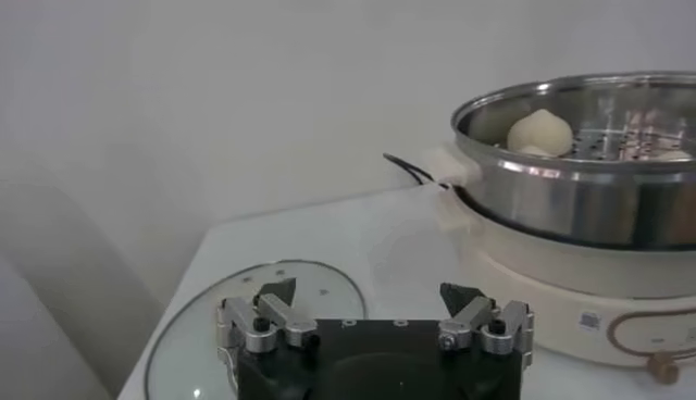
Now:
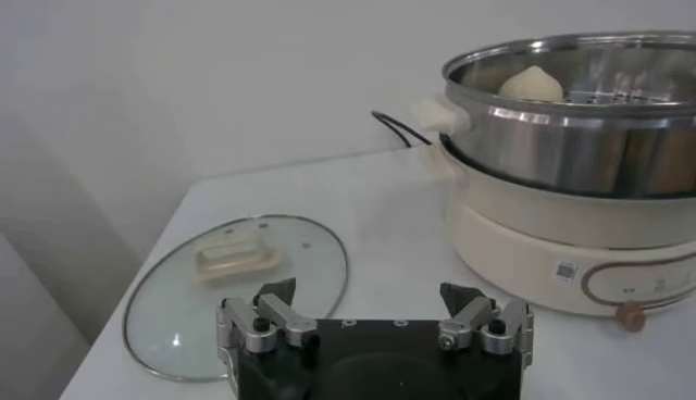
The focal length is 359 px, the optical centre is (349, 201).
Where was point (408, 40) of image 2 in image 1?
[416, 83]
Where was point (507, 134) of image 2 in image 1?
[518, 186]
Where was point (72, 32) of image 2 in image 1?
[99, 91]
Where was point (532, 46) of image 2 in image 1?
[538, 88]
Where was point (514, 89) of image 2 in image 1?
[523, 133]
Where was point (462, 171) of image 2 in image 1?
[477, 220]
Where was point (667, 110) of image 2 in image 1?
[679, 165]
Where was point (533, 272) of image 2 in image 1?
[555, 320]
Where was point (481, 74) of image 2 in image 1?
[489, 118]
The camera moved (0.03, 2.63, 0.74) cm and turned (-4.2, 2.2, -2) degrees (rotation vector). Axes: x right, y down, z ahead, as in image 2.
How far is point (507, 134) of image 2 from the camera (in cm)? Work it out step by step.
In image 1: (518, 186)
Lens distortion: small
With the camera's turn undone = (518, 186) rotated by (4.2, -2.2, 2) degrees = (503, 166)
Disparity in y = 166 - 134 = 32 px
Pixels from centre = 166 - 201 = -35 px
Depth = (focal length · move down - pixels from centre · move ahead) / disparity = (359 · 2.63 - (-35) · 0.74) / 32 = (944.17 - (-25.9)) / 32 = 970.07 / 32 = 30.3 cm
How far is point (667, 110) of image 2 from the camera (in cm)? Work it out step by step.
In image 1: (679, 165)
Lens distortion: small
With the camera's turn undone = (679, 165) rotated by (4.2, -2.2, 2) degrees = (659, 151)
Disparity in y = 151 - 110 = 41 px
Pixels from centre = 151 - 201 = -50 px
Depth = (focal length · move down - pixels from centre · move ahead) / disparity = (359 · 2.63 - (-50) · 0.74) / 41 = (944.17 - (-37)) / 41 = 981.17 / 41 = 23.9 cm
